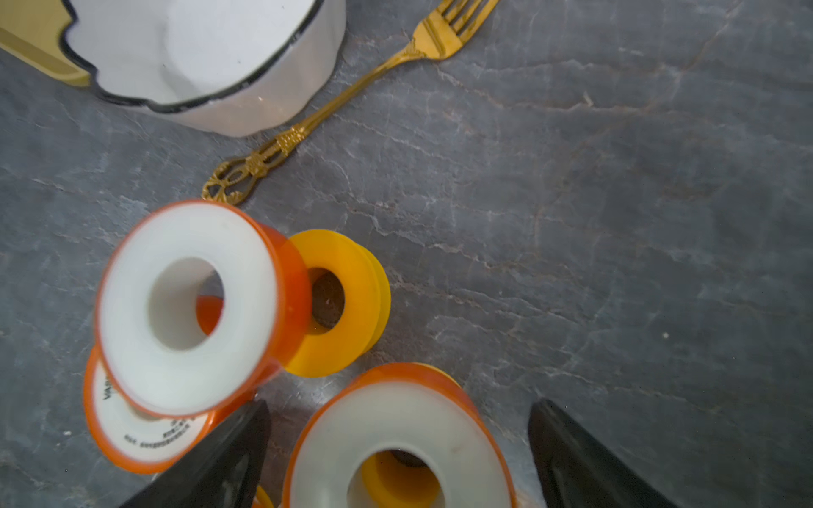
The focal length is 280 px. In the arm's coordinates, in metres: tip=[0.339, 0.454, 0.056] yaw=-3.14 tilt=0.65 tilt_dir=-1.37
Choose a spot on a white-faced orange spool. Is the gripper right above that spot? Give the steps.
White-faced orange spool: at (396, 439)
Going straight down, the gripper lands at: (400, 414)
Error right in the image ≈ -0.001 m
Error up in the image ≈ -0.007 m
Image right, in the arm's axes = (cos(yaw), sin(yaw)) = (cos(-3.14), sin(-3.14)) = (-1.000, -0.002)
Image up, in the arm's axes = (-sin(yaw), cos(yaw)) = (0.002, -1.000)
Move = error right × image right + error up × image up = -0.001 × (-1.000, -0.002) + (-0.007) × (0.002, -1.000) = (0.001, 0.007) m
Goal = tip + move = (0.339, 0.454) + (0.001, 0.007) = (0.340, 0.461) m
Distance to move = √(0.001² + 0.007²) = 0.007 m
Lined up (within 0.02 m)? 0.007 < 0.02, so yes
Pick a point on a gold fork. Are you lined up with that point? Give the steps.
Gold fork: at (435, 37)
Going straight down, the gripper lands at: (400, 414)
Error right in the image ≈ 0.013 m
Error up in the image ≈ 0.166 m
Image right, in the arm's axes = (cos(yaw), sin(yaw)) = (cos(-3.14), sin(-3.14)) = (-1.000, -0.002)
Image up, in the arm's axes = (-sin(yaw), cos(yaw)) = (0.002, -1.000)
Move = error right × image right + error up × image up = 0.013 × (-1.000, -0.002) + 0.166 × (0.002, -1.000) = (-0.013, -0.166) m
Goal = tip + move = (0.339, 0.454) + (-0.013, -0.166) = (0.326, 0.288) m
Distance to move = √((-0.013)² + (-0.166)²) = 0.167 m
Lined up (within 0.02 m)? 0.167 ≥ 0.02, so no
